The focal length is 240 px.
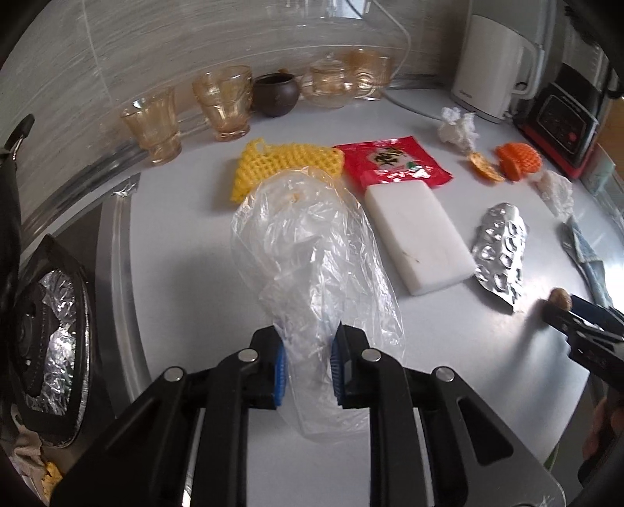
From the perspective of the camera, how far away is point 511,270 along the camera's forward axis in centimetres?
15.4

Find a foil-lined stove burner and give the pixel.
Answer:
(54, 336)

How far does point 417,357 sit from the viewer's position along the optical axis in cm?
13.8

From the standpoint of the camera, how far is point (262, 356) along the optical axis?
78 mm

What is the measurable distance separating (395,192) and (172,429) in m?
0.210

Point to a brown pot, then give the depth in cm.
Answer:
(275,93), 26.6 cm

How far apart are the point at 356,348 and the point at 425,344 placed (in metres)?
0.092

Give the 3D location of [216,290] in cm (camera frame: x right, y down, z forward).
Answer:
(-6.7, 2.7, 16.7)

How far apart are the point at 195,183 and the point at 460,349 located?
0.287m

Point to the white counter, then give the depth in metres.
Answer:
(187, 281), 0.171 metres

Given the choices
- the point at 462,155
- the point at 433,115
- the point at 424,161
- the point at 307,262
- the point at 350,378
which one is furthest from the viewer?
the point at 433,115

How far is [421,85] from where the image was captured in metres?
0.414

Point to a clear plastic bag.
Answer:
(312,254)

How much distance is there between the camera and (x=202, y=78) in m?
0.211

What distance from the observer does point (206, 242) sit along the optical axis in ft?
0.623

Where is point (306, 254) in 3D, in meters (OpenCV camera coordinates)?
(-0.001, 0.000, 0.093)

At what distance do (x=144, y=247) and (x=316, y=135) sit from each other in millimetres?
234

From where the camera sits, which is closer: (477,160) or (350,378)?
(350,378)

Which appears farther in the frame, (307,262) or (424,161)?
(424,161)

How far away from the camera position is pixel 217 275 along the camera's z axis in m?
0.173

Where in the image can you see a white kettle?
(487, 62)

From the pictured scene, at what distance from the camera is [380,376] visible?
6.5cm
